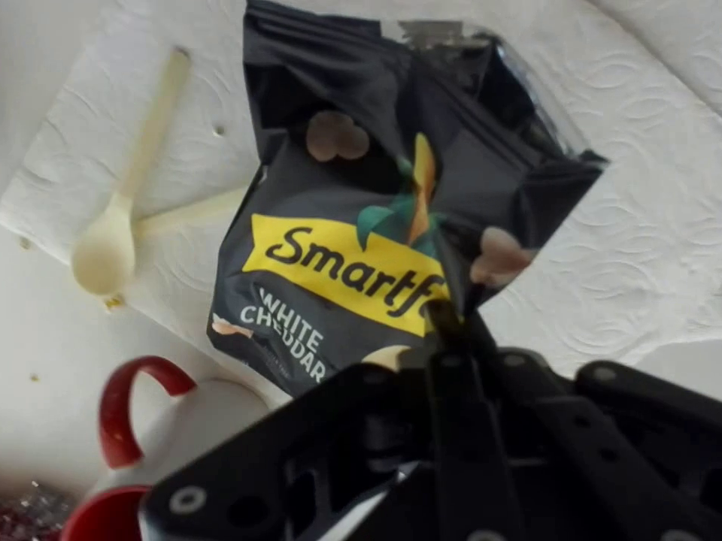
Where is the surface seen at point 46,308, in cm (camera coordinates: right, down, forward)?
(-19.5, 2.4, 33.9)

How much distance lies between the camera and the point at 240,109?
29.5 cm

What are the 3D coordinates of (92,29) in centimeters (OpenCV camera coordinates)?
(-13.9, -12.5, 28.4)

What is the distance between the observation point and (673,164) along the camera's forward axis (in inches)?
11.59

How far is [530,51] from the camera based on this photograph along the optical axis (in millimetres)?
280

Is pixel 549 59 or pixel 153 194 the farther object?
pixel 153 194

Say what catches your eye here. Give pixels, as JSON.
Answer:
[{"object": "black packet", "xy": [298, 179]}]

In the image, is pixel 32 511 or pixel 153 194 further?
pixel 32 511

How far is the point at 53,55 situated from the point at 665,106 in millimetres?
319

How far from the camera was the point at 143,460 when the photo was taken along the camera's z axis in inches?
10.40

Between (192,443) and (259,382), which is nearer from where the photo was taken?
(192,443)

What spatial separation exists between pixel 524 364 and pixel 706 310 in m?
0.255

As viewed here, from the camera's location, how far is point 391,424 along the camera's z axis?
0.122m

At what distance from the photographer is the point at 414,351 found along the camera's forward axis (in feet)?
0.500

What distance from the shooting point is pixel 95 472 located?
380 mm

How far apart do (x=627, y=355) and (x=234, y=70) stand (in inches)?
11.00

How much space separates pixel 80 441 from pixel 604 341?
0.346 m

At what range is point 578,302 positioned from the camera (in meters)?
0.325
